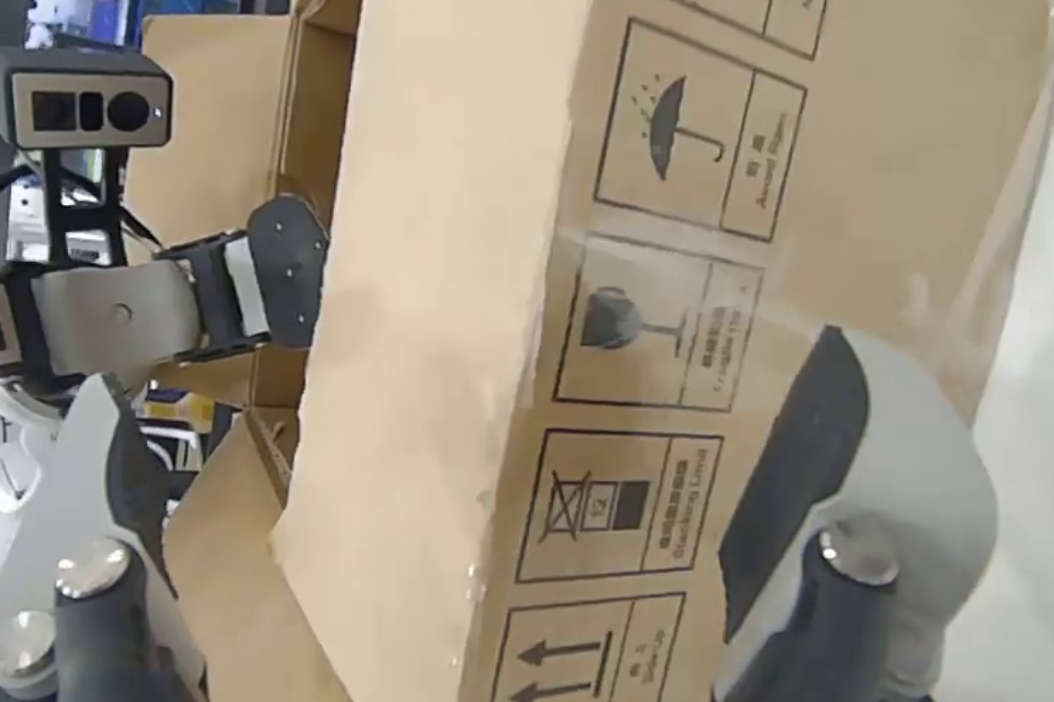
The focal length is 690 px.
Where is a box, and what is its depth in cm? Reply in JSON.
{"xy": [708, 60], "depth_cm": 13.8}
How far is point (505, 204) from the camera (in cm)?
14.4
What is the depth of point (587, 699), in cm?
16.0
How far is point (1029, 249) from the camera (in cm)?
19.6
